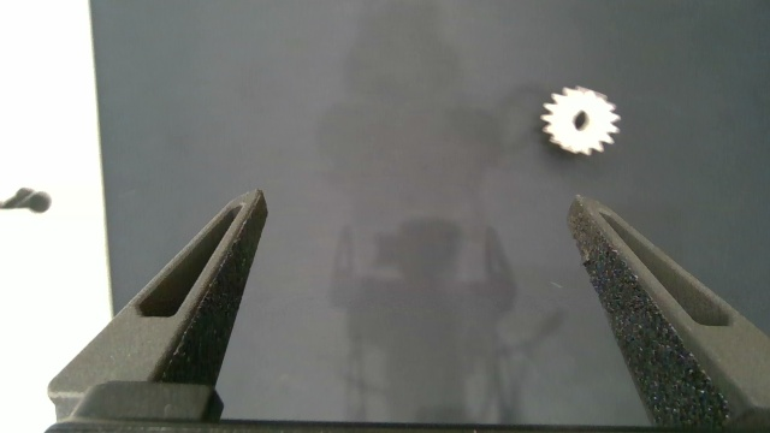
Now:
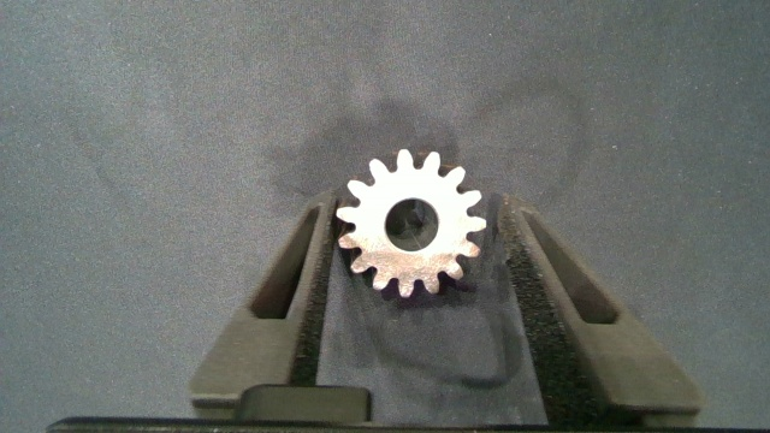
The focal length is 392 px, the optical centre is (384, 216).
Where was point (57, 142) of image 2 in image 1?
[430, 58]
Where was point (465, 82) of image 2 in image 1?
[618, 77]
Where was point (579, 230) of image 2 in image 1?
[659, 162]
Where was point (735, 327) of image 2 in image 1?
[740, 243]
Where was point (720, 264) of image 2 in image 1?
[737, 203]
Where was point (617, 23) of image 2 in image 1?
[702, 67]
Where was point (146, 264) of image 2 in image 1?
[446, 119]
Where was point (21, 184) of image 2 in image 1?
[408, 71]
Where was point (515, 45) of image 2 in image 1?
[647, 66]
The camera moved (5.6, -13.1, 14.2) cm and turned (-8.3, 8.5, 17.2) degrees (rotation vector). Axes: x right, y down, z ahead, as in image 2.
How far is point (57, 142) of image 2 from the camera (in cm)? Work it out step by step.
Match in image 1: (430, 58)
Lens distortion: small
With the camera's turn undone = (430, 58) rotated by (8.3, -8.5, -17.2) degrees = (312, -11)
Disparity in x = 312 - 57 = 255 px
Pixels from centre = 312 - 384 = -72 px
Depth = (focal length * move right - pixels from centre * move ahead) / disparity = (392 * 5.6 - (-72) * 14.2) / 255 = (2195.2 - (-1022.4)) / 255 = 3217.6 / 255 = 12.6 cm
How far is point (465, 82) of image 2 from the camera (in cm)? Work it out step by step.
Match in image 1: (618, 77)
Lens distortion: small
With the camera's turn undone = (618, 77) rotated by (8.3, -8.5, -17.2) degrees = (501, -35)
Disparity in y = -35 - 82 = -117 px
Pixels from centre = -35 - 216 = -251 px
Depth = (focal length * move down - pixels from centre * move ahead) / disparity = (392 * (-13.1) - (-251) * 14.2) / (-117) = (-5135.2 - (-3564.2)) / (-117) = -1571 / (-117) = 13.4 cm
